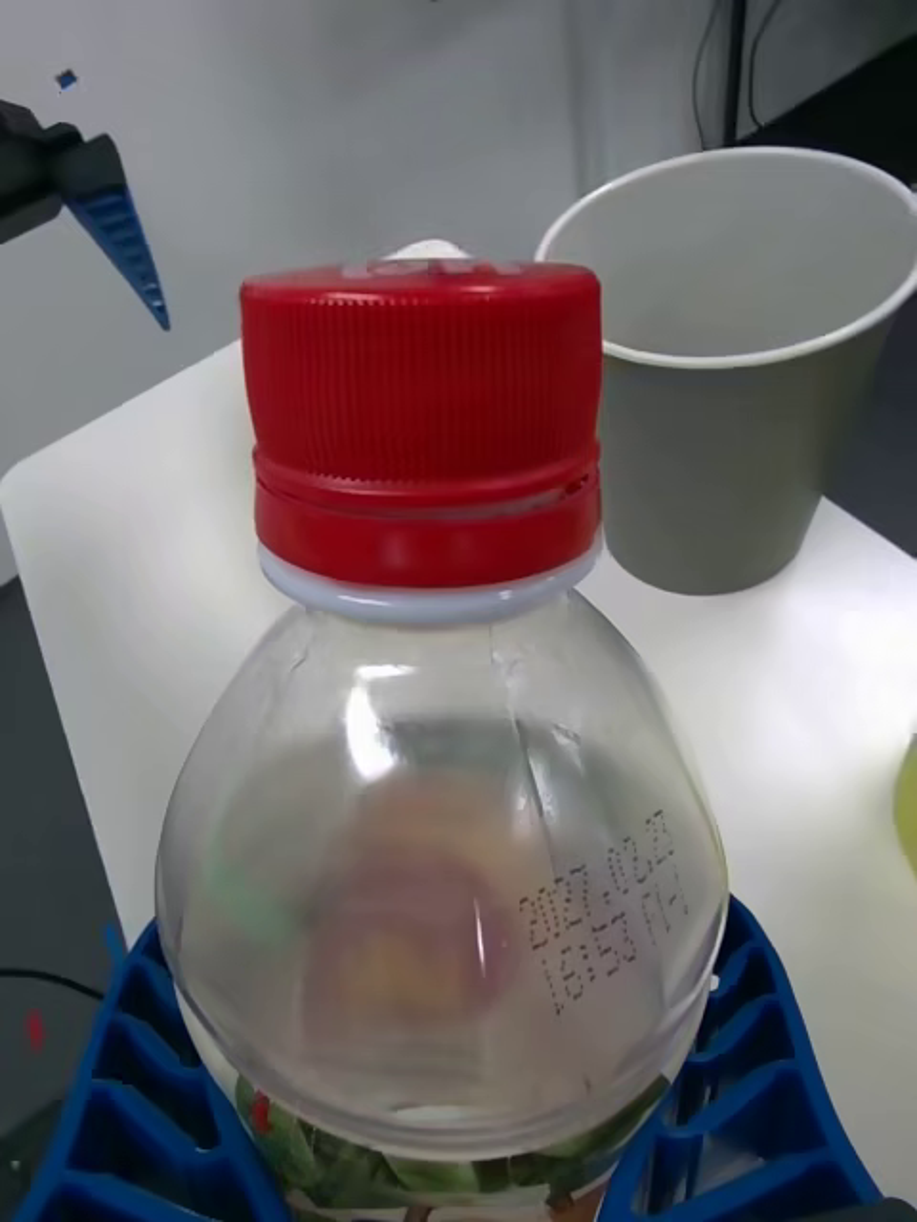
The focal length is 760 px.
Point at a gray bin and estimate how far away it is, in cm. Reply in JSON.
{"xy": [736, 363], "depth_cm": 36.0}
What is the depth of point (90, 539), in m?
0.752
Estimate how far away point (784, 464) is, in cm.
43.2
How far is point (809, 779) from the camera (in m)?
0.465
